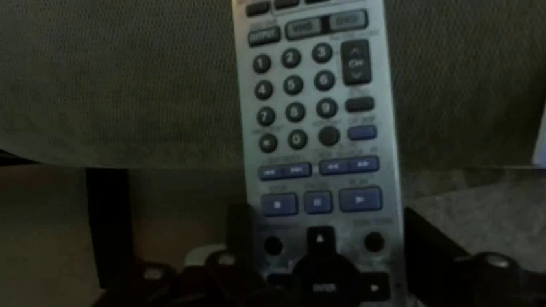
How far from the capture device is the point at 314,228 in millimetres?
158

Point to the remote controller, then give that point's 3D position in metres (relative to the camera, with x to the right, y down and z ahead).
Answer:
(313, 97), at (0.013, -0.019, 0.163)

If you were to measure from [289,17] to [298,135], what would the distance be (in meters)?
0.041

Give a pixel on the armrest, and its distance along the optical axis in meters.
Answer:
(111, 52), 0.321 meters

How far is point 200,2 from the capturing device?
306mm

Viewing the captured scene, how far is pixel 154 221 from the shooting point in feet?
3.396

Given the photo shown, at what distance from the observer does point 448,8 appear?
0.272 meters

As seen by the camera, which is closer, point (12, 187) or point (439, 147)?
point (439, 147)

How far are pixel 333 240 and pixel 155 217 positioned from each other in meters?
0.929

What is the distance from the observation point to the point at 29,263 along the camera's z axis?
3.527 feet

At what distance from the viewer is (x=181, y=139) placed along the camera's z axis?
0.347 meters

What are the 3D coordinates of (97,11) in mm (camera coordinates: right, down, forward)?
(-119, -96, 319)

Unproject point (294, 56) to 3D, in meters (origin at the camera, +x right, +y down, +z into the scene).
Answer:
(0.007, -0.033, 0.166)

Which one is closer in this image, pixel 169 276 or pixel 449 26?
pixel 169 276

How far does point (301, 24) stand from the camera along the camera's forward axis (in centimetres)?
16.5

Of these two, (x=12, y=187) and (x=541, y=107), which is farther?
(x=12, y=187)

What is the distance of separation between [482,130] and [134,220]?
34.32 inches

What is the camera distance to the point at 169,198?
1.030 meters

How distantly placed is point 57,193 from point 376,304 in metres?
1.056
